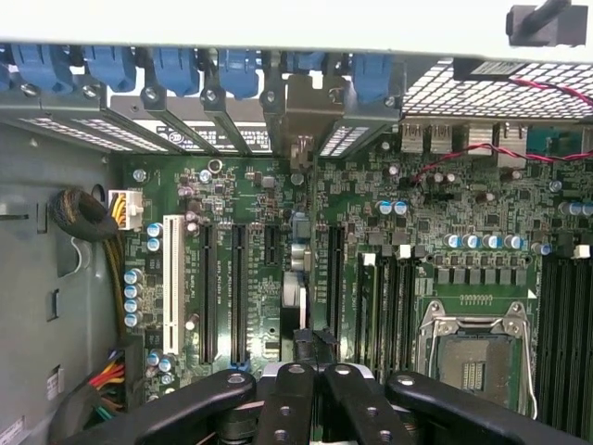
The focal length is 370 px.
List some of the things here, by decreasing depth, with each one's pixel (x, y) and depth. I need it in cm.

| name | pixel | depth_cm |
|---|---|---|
| black expansion slot | [564, 349] | 24.3 |
| black RAM slot | [272, 255] | 23.3 |
| black RAM slot | [335, 235] | 23.3 |
| black RAM slot | [239, 233] | 23.1 |
| blue silver capacitor | [400, 208] | 22.9 |
| black expansion slot | [208, 235] | 22.8 |
| blue silver capacitor | [132, 320] | 22.8 |
| blue silver capacitor | [131, 306] | 22.8 |
| blue silver capacitor | [132, 276] | 22.7 |
| blue silver capacitor | [153, 245] | 22.7 |
| blue silver capacitor | [154, 230] | 22.7 |
| blue silver capacitor | [131, 291] | 22.7 |
| white expansion slot | [173, 235] | 22.1 |
| black cable bundle | [78, 213] | 17.1 |
| blue plastic clip | [309, 61] | 11.4 |
| blue plastic clip | [237, 75] | 11.2 |
| blue plastic clip | [371, 72] | 11.1 |
| blue plastic clip | [115, 67] | 11.0 |
| blue plastic clip | [175, 69] | 11.0 |
| blue plastic clip | [46, 67] | 10.9 |

